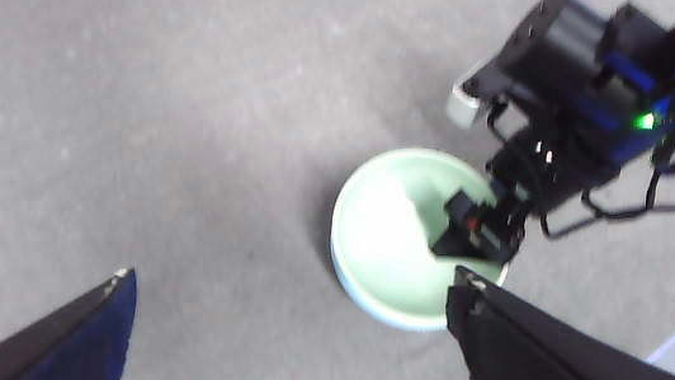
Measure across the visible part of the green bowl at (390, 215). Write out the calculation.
Real span ≈ 15.8 cm
Edges: (400, 150), (431, 329)
Span in the image = √((431 − 400)² + (329 − 150)²) = 182 px
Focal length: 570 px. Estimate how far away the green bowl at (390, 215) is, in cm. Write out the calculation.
Depth = focal length × real span ÷ span in the image = 570 × 15.8 ÷ 182 = 49.5 cm
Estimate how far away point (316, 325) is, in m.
0.491
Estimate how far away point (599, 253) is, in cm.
53.3
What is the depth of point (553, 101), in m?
0.382
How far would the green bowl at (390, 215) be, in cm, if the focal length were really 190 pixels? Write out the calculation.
Depth = focal length × real span ÷ span in the image = 190 × 15.8 ÷ 182 = 16.5 cm
